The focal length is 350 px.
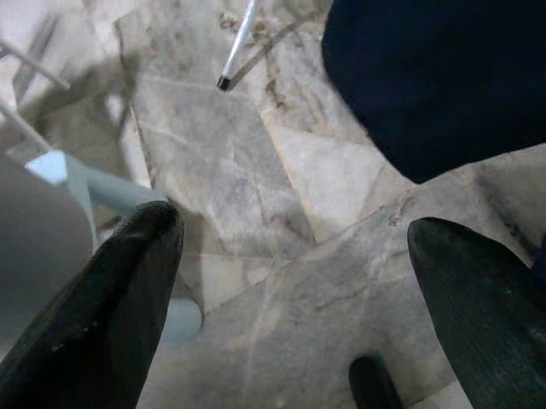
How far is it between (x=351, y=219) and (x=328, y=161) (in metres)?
0.139

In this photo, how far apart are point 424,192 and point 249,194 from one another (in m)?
0.361

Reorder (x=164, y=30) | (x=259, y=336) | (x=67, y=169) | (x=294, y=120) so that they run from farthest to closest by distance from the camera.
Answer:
(x=164, y=30) → (x=294, y=120) → (x=259, y=336) → (x=67, y=169)

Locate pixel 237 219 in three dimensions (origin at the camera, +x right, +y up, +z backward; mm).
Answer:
(-85, -35, -754)

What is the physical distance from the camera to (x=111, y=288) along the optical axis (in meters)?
0.060

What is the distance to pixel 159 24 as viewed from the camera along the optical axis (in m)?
1.017

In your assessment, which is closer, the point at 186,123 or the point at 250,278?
the point at 250,278

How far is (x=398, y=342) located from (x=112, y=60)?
1.043 m

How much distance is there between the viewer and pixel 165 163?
2.763 feet

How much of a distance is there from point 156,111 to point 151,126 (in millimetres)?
46

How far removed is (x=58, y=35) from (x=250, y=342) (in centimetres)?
112.7

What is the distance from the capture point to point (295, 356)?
647mm

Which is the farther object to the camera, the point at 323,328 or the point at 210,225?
the point at 210,225

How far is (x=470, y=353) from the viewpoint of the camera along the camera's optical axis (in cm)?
7.2

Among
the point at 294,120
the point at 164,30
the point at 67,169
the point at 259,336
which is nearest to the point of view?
the point at 67,169

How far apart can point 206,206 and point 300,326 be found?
327mm

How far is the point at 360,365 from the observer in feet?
1.977

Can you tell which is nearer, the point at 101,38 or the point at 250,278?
the point at 250,278

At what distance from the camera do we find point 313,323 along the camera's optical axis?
657mm

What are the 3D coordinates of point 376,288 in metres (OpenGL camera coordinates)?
(0.187, -0.160, -0.651)

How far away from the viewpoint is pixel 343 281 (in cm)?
66.8

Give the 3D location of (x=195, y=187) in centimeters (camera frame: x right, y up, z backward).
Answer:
(-18.7, 3.7, -80.2)

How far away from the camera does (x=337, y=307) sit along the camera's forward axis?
25.85 inches
